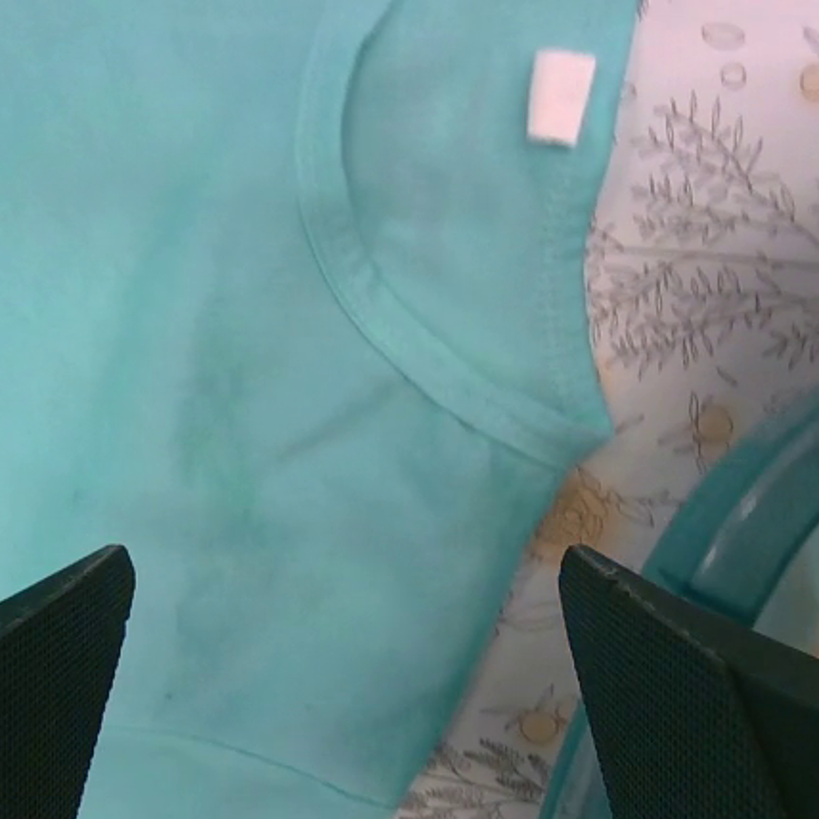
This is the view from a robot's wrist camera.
If this photo were flipped left-to-right, on which side would the teal t-shirt at [203, 286] appear, left or right?
Right.
To move the floral-printed table cover at [777, 115] toward the middle of the image, do I slide it right or left?
Left.
